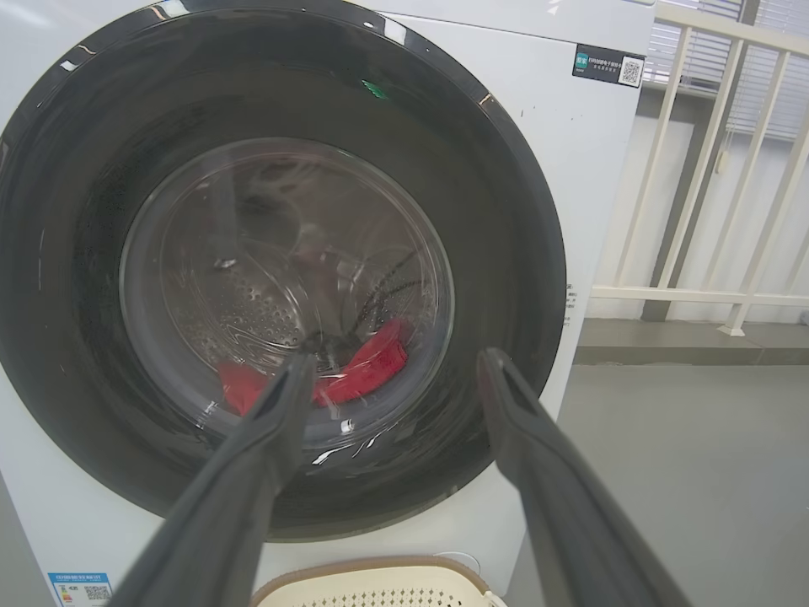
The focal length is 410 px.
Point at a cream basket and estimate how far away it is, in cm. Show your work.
Location: (370, 582)
Edges: (269, 581), (484, 581)
Size in the image = 484 − 269 = 215 px
Real size ≈ 24.3 cm
Depth = focal length × real size / size in the image = 410 × 24.3 / 215 = 46.3 cm
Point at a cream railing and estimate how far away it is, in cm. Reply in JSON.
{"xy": [793, 168], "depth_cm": 118.8}
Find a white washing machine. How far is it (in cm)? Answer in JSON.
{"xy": [597, 168], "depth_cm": 36.4}
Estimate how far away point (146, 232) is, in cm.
34.1
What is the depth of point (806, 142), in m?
1.154
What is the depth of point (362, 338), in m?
0.456
